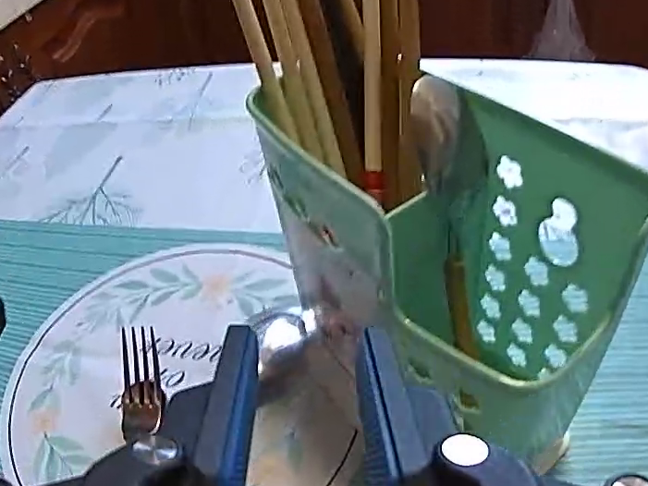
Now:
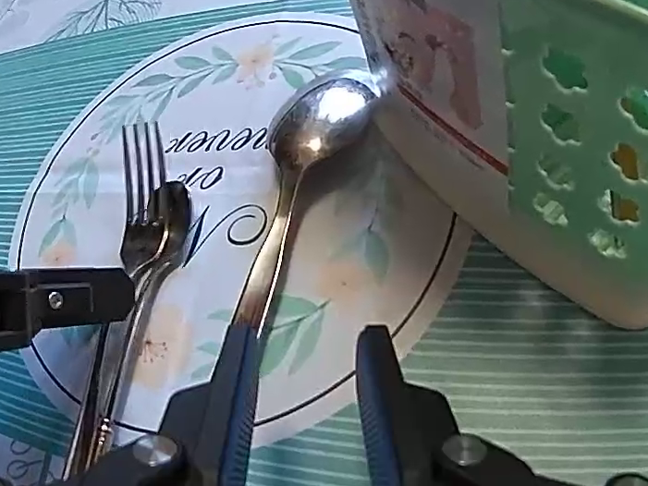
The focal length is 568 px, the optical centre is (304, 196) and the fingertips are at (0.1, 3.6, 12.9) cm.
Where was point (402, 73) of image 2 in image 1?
[324, 332]
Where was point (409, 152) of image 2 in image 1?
[327, 380]
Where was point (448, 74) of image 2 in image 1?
[352, 349]
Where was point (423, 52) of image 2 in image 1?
[337, 332]
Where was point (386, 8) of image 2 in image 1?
[315, 296]
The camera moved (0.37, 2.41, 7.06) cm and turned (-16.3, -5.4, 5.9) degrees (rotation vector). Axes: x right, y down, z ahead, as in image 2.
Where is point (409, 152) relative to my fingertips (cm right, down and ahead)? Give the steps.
Match in image 1: (327, 380)
Lens distortion: too large to triangulate
Estimated depth ≈ 19.4 cm
Right of the camera = (x - centre x) × depth / focal length = (409 - 304) × 19.4 / 568 = 3.6 cm
Down from the camera = (y - centre y) × depth / focal length = (152 - 196) × 19.4 / 568 = -1.5 cm
From the fingertips = (right, down, depth) - fingertips = (3.6, -1.5, 19.4) - (0.1, 3.6, 12.9) = (3.5, -5.1, 6.5) cm
If I closed now, would that point be between the fingertips? no
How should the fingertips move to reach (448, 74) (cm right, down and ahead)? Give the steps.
Match in image 1: (352, 349)
Lens distortion: too large to triangulate
Estimated depth ≈ 13.3 cm
Right of the camera ≈ 3.5 cm
Down from the camera ≈ -3.0 cm
From the fingertips = (right, down, depth) - fingertips = (3.5, -3.0, 13.3) - (0.1, 3.6, 12.9) = (3.4, -6.6, 0.4) cm
If I closed now, would that point be between the fingertips? no
